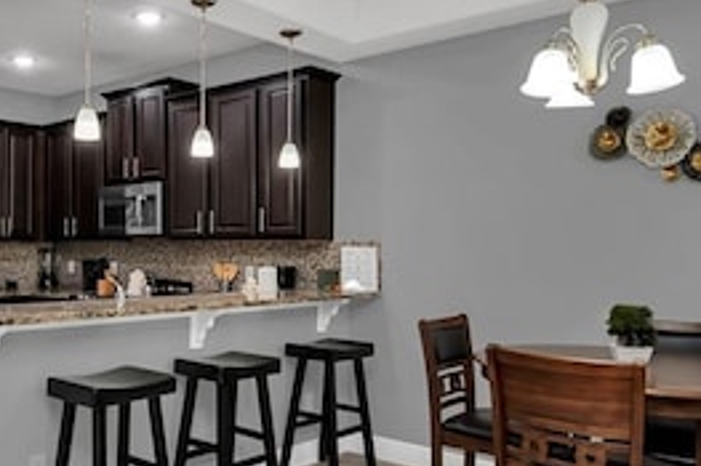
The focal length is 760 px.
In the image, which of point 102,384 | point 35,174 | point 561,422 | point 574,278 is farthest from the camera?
point 35,174

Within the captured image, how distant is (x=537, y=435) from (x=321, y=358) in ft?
6.01

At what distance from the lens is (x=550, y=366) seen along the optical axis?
7.95 ft

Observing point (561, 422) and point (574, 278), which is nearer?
point (561, 422)

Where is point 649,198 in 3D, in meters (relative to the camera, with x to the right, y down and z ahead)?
(1.36, -0.16, 4.10)

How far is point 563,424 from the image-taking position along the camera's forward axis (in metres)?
2.43

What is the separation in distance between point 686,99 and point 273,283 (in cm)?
227

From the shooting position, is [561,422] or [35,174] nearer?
[561,422]

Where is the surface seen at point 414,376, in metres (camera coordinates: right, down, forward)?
(0.33, 0.87, 4.74)

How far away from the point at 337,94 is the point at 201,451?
2.59 meters

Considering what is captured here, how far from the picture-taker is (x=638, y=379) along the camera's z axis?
231cm

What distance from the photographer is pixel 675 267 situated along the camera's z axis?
13.2 ft

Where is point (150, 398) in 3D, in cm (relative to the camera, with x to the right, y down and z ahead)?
(-82, 68, 299)

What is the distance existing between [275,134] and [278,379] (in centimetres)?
156

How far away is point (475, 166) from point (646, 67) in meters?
1.90

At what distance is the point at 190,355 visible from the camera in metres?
3.79

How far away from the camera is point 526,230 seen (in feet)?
14.5

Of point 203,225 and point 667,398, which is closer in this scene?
point 667,398

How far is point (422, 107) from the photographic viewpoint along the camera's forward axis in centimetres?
474

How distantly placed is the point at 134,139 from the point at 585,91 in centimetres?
371

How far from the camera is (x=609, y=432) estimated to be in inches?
92.8

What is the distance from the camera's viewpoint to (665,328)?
358 cm

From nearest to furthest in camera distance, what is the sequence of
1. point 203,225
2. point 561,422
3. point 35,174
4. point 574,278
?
1. point 561,422
2. point 574,278
3. point 203,225
4. point 35,174
